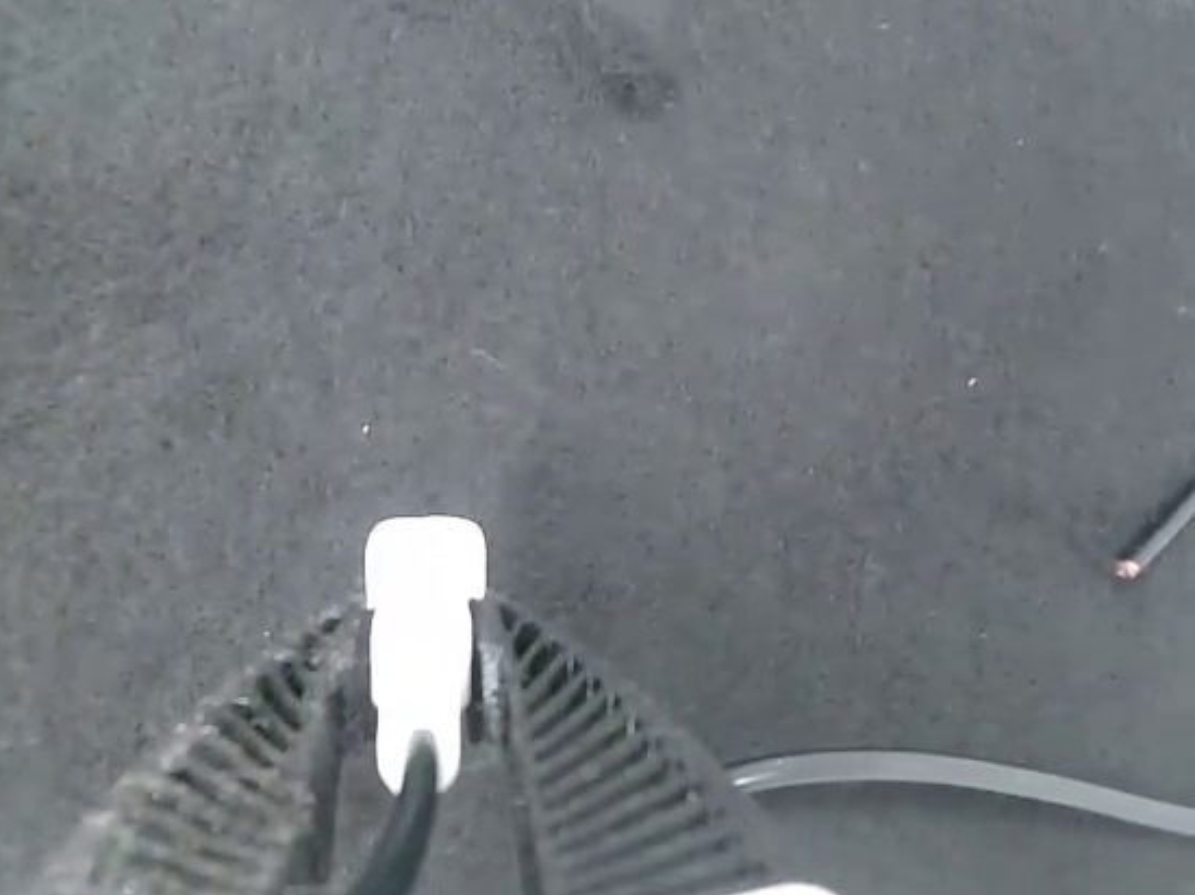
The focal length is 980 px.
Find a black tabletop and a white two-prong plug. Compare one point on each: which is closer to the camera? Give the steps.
Black tabletop: pixel (131, 257), depth ≈ 16.3 cm
White two-prong plug: pixel (424, 615), depth ≈ 12.2 cm
Compare the depths: 12.2 < 16.3
Closer: white two-prong plug
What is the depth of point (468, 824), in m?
0.163
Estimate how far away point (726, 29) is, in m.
0.177
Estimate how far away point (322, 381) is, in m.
0.165
